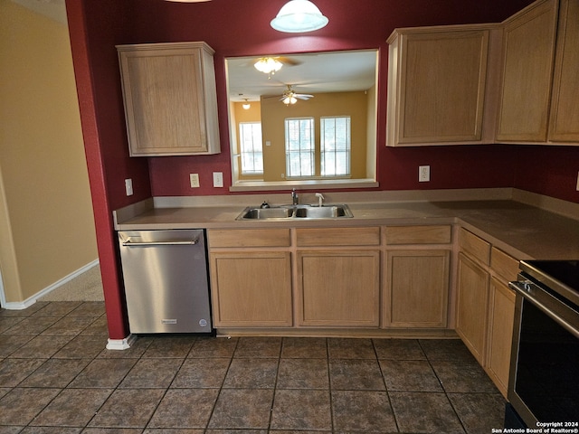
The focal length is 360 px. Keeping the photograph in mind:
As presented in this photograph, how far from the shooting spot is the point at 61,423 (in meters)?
1.85

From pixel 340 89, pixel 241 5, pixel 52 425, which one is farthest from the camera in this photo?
pixel 340 89

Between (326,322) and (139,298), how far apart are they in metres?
1.32

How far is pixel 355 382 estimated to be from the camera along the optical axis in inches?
82.6

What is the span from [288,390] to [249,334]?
0.67m

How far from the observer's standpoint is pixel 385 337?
2572mm

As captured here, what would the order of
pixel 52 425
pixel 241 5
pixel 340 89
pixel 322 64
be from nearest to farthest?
pixel 52 425 < pixel 241 5 < pixel 322 64 < pixel 340 89

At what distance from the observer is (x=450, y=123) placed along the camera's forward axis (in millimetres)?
2488

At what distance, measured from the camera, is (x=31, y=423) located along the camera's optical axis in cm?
185

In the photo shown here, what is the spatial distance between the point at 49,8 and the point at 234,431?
12.8 ft

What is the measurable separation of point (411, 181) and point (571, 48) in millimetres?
1336

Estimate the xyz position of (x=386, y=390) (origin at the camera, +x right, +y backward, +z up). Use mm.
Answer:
(543, -2031, -967)

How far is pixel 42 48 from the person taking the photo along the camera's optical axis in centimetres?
342

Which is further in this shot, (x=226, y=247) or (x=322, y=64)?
(x=322, y=64)

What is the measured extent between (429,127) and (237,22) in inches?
64.3

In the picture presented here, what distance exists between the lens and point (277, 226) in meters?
2.43

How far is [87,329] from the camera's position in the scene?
9.20 ft

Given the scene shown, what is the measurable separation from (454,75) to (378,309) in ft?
5.43

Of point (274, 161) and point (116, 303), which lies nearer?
point (116, 303)

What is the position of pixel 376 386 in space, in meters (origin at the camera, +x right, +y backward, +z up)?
(0.49, -2.06, -0.96)

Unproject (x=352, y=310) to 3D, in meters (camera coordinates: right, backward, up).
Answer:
(0.43, -2.51, -0.65)

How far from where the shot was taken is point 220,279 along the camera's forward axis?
8.26ft

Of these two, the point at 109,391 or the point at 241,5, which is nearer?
the point at 109,391
